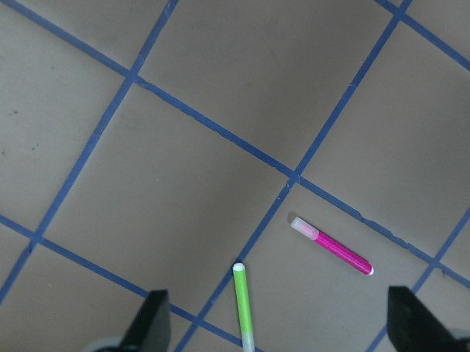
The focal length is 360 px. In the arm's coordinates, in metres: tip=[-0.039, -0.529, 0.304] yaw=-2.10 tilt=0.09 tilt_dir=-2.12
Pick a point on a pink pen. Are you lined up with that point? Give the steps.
Pink pen: at (317, 236)
Spot straight below the gripper: (238, 184)
Gap right in the image ≈ 0.102 m
Gap up in the image ≈ -0.071 m
Image right, in the arm's axes = (cos(yaw), sin(yaw)) = (cos(-2.10), sin(-2.10)) = (-0.505, -0.863)
Image up, in the arm's axes = (-sin(yaw), cos(yaw)) = (0.863, -0.505)
Move = gap right * image right + gap up * image up = 0.102 * (-0.505, -0.863) + (-0.071) * (0.863, -0.505) = (-0.113, -0.052) m
Target = tip + move = (-0.039, -0.529) + (-0.113, -0.052) = (-0.152, -0.581) m
Length of the move = sqrt((-0.113)^2 + (-0.052)^2) = 0.124 m
Lined up (within 0.02 m)? 0.124 >= 0.02, so no
